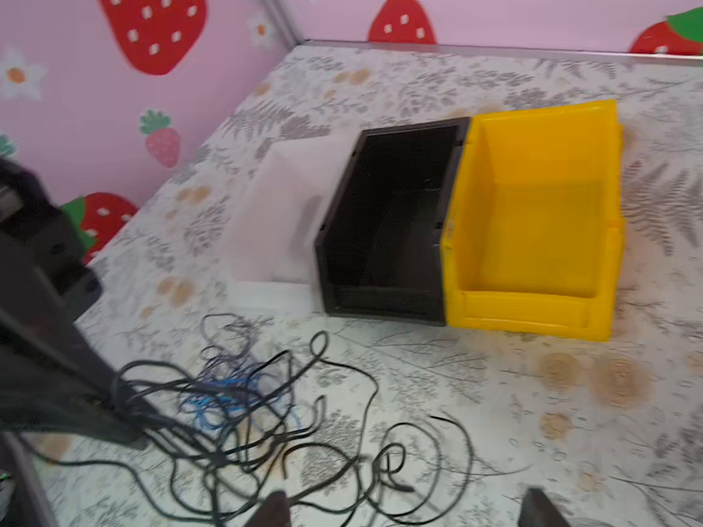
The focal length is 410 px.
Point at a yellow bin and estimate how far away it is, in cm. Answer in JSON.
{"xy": [531, 249], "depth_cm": 37.8}
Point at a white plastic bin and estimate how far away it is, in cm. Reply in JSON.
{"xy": [266, 249], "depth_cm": 46.9}
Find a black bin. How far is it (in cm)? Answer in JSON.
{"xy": [376, 246], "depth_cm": 44.5}
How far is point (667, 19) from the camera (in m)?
0.449
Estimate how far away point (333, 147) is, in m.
0.452
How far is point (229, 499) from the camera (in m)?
0.354
